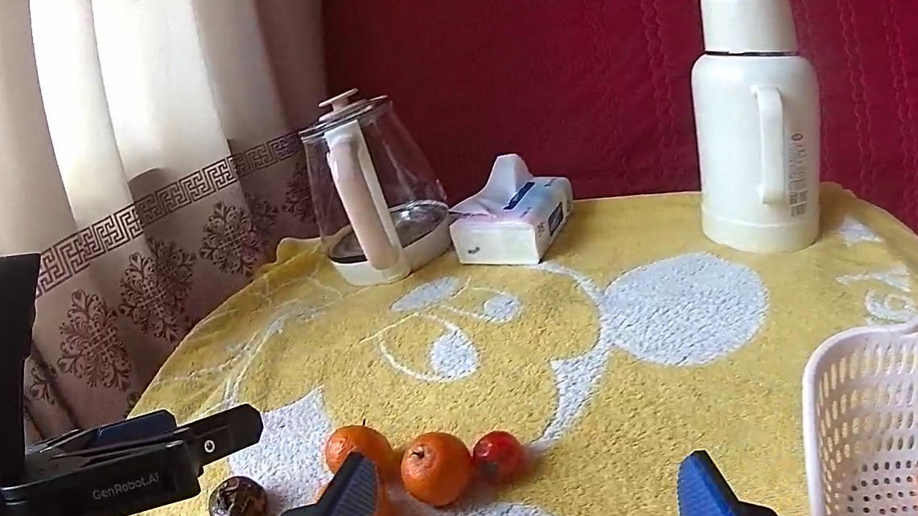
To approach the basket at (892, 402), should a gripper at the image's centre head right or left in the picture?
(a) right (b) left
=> (a)
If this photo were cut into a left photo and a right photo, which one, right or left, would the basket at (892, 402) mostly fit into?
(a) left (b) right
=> (b)
